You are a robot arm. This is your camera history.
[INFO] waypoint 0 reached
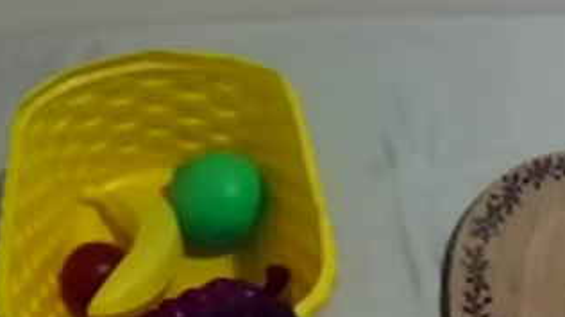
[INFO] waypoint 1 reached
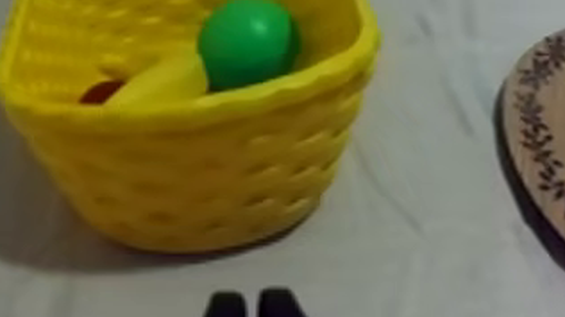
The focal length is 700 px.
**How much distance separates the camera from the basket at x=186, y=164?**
11.6 inches

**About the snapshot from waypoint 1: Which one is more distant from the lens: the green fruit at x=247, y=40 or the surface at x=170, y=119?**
the green fruit at x=247, y=40

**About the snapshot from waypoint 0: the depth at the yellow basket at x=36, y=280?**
15.6 inches

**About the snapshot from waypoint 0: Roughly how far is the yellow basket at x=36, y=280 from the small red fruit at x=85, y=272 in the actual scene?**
1.4 inches

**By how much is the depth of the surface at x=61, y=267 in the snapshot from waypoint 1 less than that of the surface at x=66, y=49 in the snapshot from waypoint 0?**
10.9 inches

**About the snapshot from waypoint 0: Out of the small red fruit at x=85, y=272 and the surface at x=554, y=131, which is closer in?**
the small red fruit at x=85, y=272

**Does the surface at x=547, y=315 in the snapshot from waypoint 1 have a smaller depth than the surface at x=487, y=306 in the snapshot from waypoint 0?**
yes

